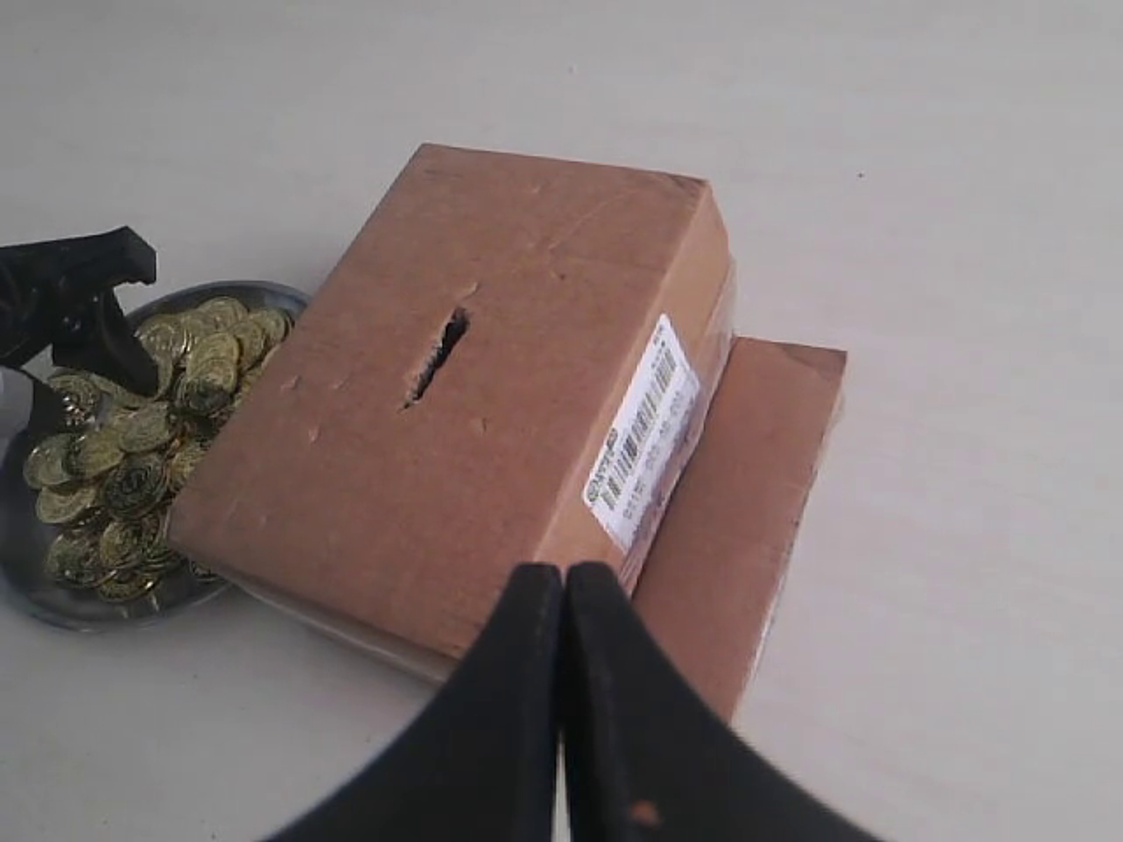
If the arm reached for the image centre instead of the silver-grey plate at (88, 606), which way would it be off from the silver-grey plate at (88, 606), right or left?
(A) right (B) left
Answer: A
Is the gold coin at (57, 507)'s pixel column index in the image lower than the white barcode label at (660, 395)'s?
(A) no (B) yes
Answer: B
